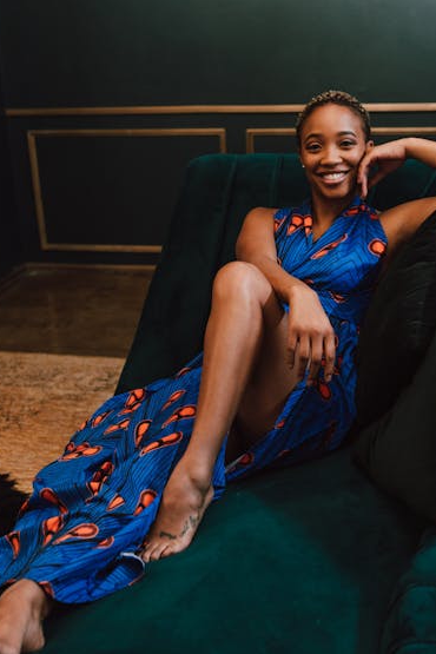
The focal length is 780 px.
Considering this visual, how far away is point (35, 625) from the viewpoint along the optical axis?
44.9 inches

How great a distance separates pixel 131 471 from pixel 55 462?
23 cm

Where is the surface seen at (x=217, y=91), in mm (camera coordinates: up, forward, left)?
(1185, 3964, 2)

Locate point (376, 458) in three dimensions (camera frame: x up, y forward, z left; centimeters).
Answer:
(-24, 139, -28)

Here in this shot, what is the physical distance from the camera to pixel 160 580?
124 cm

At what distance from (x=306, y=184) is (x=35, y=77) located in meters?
2.70

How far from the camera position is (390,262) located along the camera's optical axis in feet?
5.52

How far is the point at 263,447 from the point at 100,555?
16.1 inches

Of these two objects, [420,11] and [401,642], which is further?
[420,11]

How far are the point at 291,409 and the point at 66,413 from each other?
136cm

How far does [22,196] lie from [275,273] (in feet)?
9.98

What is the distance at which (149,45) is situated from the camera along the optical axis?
3.96 meters

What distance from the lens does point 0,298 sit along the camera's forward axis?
410cm

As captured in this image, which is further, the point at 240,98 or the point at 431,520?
the point at 240,98

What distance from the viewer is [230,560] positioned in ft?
4.09

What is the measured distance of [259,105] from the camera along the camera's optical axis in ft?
12.9

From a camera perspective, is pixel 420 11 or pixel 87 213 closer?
pixel 420 11

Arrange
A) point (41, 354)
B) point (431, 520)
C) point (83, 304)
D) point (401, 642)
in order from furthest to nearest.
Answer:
point (83, 304) > point (41, 354) > point (431, 520) > point (401, 642)

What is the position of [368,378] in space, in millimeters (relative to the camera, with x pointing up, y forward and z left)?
(-98, 1468, -284)

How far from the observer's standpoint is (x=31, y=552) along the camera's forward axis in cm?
135

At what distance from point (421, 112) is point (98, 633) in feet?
10.6

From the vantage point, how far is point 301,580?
1.18m

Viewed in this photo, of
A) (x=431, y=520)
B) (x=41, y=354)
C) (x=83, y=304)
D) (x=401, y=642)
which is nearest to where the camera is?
(x=401, y=642)
